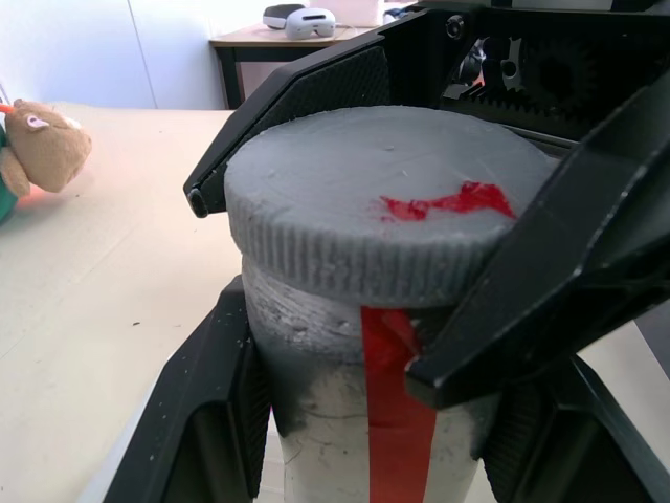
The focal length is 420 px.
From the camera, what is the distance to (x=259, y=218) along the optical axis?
0.06 metres

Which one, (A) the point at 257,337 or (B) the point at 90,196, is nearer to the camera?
(A) the point at 257,337

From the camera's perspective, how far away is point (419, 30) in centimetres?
9.4

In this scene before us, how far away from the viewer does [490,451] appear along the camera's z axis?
72 mm

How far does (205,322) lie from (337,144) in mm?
38

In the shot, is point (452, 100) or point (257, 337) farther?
point (452, 100)

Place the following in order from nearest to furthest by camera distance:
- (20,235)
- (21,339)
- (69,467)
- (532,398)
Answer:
1. (532,398)
2. (69,467)
3. (21,339)
4. (20,235)

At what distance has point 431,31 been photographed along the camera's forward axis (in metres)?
0.10

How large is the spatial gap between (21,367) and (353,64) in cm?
26.6

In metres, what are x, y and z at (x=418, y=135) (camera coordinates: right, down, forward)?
(0.014, -0.020, 0.069)

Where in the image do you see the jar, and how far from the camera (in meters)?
(345, 430), 0.065 meters

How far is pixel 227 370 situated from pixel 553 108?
9.5 centimetres

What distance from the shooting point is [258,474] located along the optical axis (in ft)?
0.24

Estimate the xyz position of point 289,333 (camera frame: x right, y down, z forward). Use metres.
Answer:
(-0.006, 0.012, 0.060)

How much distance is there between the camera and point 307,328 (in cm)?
5.8

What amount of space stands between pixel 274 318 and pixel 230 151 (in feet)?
0.10

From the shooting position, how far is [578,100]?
93mm

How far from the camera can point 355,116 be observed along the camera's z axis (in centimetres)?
7.4
